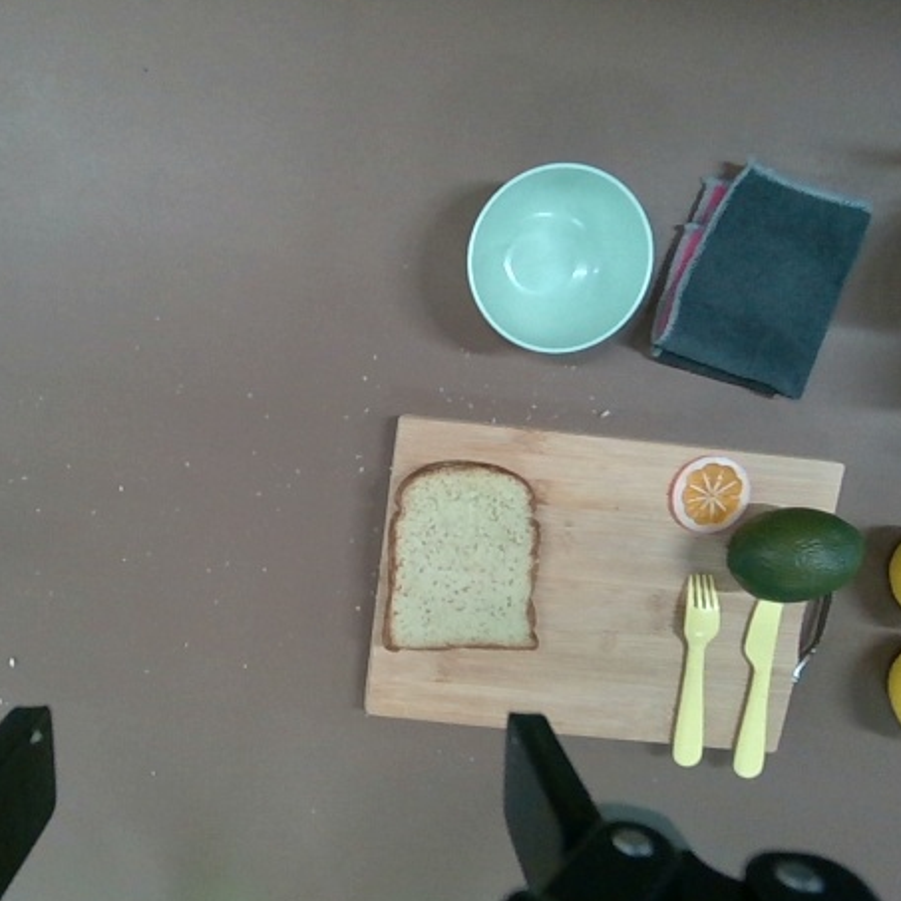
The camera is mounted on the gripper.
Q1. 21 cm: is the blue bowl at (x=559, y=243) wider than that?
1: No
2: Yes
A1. 1: No

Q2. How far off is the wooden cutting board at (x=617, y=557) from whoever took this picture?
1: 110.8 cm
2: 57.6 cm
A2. 2: 57.6 cm

